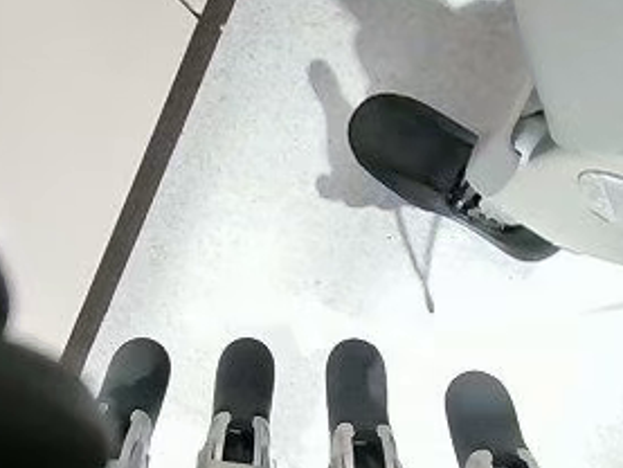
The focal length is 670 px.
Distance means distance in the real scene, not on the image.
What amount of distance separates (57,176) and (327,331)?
0.251 metres

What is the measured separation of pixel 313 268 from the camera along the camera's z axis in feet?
1.819

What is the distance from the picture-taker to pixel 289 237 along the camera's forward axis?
55.8 centimetres

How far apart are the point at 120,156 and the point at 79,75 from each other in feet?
0.255

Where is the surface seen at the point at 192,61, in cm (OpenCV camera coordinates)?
(-9.2, -12.9, 53.1)

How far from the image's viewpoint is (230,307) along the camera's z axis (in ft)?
1.821

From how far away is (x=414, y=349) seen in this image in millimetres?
540

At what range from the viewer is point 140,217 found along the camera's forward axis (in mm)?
550

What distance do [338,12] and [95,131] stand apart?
0.242 meters

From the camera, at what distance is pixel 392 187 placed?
544 millimetres

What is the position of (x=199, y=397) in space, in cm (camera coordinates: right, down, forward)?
(-9.5, 13.9, 55.2)

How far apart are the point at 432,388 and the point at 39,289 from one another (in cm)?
31.1

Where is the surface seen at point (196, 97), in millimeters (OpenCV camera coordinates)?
(-96, -111, 572)

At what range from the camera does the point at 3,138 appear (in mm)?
348

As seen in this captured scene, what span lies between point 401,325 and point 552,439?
14.3cm

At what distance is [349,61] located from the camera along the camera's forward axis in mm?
571

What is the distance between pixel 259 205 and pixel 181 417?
0.193 metres

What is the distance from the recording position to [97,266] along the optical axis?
483 millimetres
